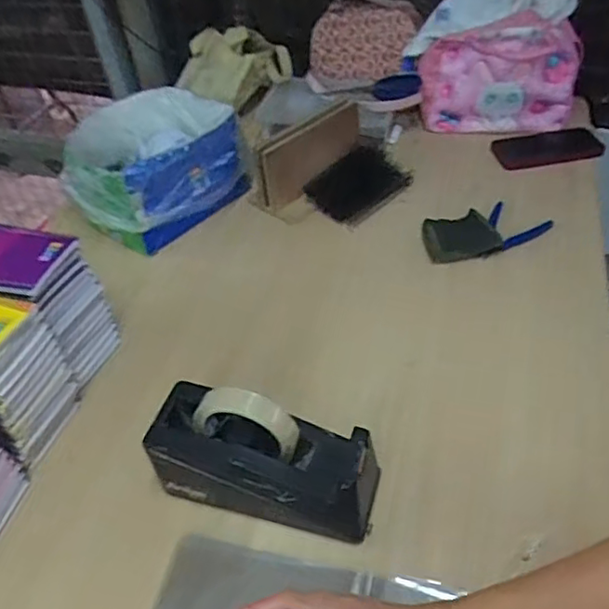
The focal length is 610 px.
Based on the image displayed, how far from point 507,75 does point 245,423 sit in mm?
825

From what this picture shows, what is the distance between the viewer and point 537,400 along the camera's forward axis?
28.36 inches

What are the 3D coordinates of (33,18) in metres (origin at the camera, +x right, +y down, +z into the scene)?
(-0.624, -0.659, 1.403)

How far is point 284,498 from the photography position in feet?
1.765

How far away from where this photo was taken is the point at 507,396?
72.5cm

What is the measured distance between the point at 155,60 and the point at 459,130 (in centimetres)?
67.5

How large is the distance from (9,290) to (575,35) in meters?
1.014

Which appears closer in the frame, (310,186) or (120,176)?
(120,176)

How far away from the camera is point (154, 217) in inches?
34.57

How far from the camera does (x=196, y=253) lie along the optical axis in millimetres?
860

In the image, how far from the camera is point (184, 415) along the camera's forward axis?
0.578 m

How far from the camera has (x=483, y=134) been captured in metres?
1.148

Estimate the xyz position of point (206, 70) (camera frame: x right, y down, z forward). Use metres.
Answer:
(-0.183, -0.439, 1.136)

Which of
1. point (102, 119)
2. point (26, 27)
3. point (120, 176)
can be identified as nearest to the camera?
point (120, 176)

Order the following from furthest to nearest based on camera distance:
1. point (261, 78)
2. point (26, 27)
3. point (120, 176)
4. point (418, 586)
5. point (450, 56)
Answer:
point (26, 27) > point (261, 78) > point (450, 56) > point (120, 176) > point (418, 586)

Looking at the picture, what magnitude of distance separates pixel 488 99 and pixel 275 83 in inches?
15.64

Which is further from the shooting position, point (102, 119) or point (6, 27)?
point (6, 27)

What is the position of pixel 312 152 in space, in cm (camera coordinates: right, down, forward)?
(1.4, -25.2, 99.9)

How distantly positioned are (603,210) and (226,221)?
0.832 m

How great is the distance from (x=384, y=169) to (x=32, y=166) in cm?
126.0

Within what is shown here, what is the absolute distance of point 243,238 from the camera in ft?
2.972

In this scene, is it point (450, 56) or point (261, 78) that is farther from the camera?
point (261, 78)

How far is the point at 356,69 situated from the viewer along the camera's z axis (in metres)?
1.200
